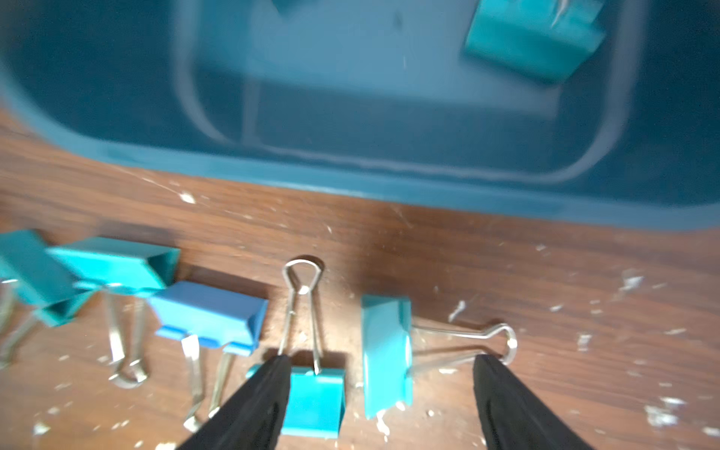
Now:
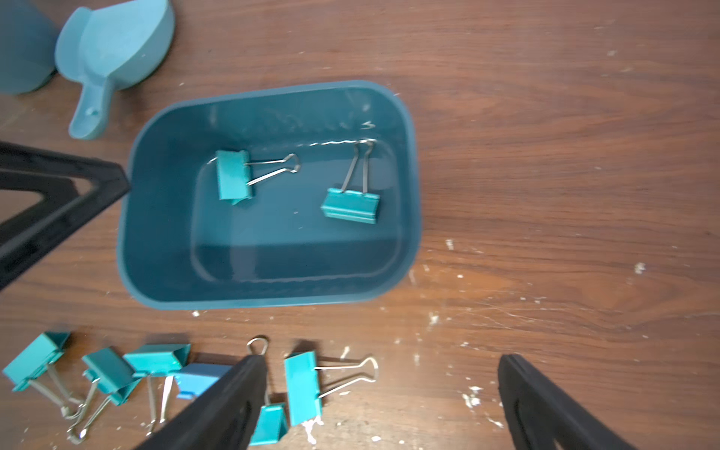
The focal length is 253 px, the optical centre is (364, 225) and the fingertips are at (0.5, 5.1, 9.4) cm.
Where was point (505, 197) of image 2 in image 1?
out of view
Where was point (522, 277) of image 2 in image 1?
out of view
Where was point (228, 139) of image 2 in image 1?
out of view
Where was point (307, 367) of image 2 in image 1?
[396, 327]
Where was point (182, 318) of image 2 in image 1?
[162, 201]
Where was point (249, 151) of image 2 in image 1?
out of view
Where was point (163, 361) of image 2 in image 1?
[130, 272]
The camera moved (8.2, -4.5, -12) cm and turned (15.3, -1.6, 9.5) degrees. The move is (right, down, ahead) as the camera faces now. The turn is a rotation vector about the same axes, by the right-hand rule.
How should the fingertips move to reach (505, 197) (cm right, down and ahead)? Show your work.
In image 1: out of view, so can't triangulate
Depth by eye ≈ 25.4 cm
Right of the camera = (x - centre x) * depth / focal length = (505 - 364) * 25.4 / 253 = 14.2 cm
Down from the camera = (y - centre y) * depth / focal length = (197 - 225) * 25.4 / 253 = -2.8 cm
Offset = (right, down, depth) - fingertips = (14.2, -2.8, 25.4) - (0.5, 5.1, 9.4) = (13.7, -7.9, 16.0) cm
Would closing now pinch that exact spot? no
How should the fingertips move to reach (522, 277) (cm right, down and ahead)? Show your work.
In image 1: out of view, so can't triangulate
Depth by eye ≈ 23.8 cm
Right of the camera ≈ 14.8 cm
Down from the camera ≈ 4.5 cm
Offset = (right, down, depth) - fingertips = (14.8, 4.5, 23.8) - (0.5, 5.1, 9.4) = (14.3, -0.6, 14.4) cm
Would closing now pinch that exact spot? no
